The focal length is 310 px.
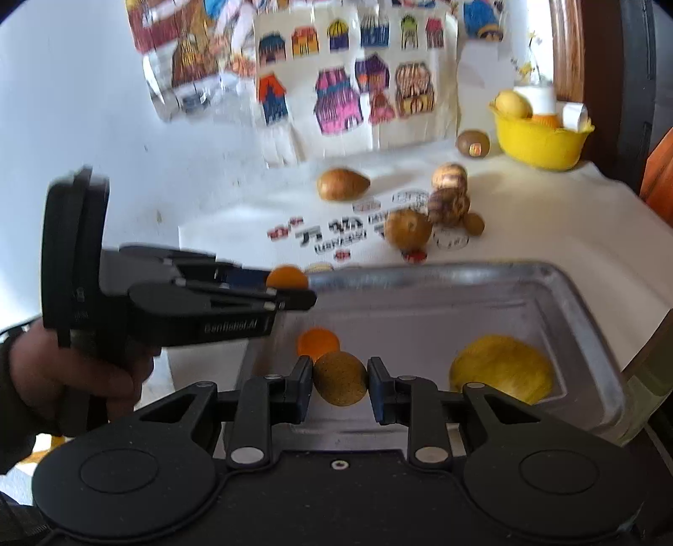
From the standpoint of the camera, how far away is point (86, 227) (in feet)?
0.351

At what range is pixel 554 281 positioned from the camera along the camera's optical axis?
0.262 m

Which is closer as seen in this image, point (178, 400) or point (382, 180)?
point (178, 400)

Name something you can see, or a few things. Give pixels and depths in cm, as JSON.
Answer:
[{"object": "brown round fruit", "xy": [340, 378], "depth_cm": 12.4}, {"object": "tray", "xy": [568, 290], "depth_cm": 24.4}, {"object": "yellow fruit", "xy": [501, 368], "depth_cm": 16.2}, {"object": "small orange fruit", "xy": [318, 342], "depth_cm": 23.6}]

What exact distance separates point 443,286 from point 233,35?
0.443 meters

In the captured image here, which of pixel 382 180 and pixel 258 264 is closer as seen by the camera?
pixel 258 264

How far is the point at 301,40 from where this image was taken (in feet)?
1.154

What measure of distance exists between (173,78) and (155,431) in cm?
48.0

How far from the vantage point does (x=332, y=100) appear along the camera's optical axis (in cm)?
43.3

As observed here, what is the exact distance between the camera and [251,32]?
327 millimetres

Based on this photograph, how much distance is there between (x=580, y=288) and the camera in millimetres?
257

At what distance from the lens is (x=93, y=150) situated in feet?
1.137

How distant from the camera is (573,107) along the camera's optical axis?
0.382 metres

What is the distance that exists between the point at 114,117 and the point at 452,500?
55.1 centimetres

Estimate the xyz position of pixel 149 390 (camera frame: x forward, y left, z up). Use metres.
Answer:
(0.247, 0.180, -0.095)

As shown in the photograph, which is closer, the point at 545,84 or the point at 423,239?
the point at 423,239

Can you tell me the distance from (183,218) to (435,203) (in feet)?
1.319

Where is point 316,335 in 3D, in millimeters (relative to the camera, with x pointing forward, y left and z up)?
(241, 19, -35)
